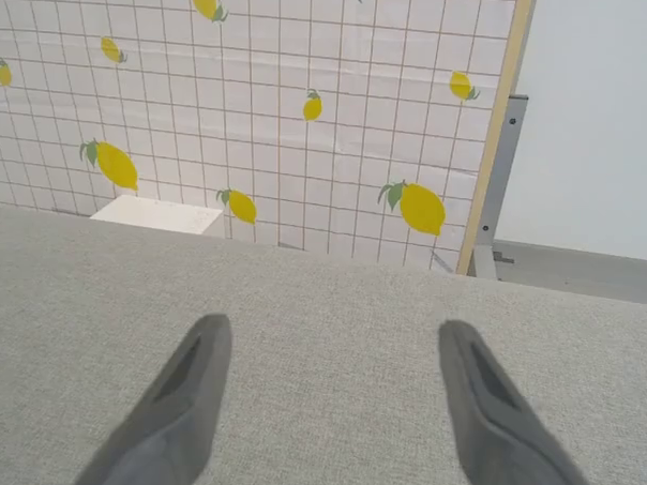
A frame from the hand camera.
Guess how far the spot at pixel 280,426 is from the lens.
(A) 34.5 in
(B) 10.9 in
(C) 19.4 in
(B) 10.9 in
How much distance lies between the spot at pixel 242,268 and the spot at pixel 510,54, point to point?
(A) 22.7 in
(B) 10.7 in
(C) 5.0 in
(A) 22.7 in
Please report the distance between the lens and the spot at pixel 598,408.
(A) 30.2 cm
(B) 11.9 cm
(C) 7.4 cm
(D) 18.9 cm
(A) 30.2 cm
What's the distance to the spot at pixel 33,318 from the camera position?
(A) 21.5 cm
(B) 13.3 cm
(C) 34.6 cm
(C) 34.6 cm
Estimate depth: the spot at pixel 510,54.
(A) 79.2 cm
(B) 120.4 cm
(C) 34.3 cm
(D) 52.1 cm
(A) 79.2 cm
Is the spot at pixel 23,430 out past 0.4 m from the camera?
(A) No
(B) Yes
(A) No
